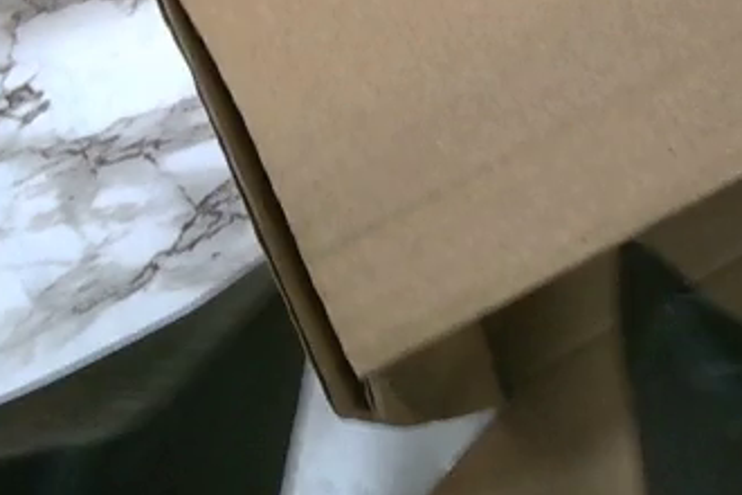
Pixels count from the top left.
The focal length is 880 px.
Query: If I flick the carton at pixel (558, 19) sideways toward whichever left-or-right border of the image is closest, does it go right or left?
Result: right
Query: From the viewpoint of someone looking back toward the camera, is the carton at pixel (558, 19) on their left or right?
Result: left
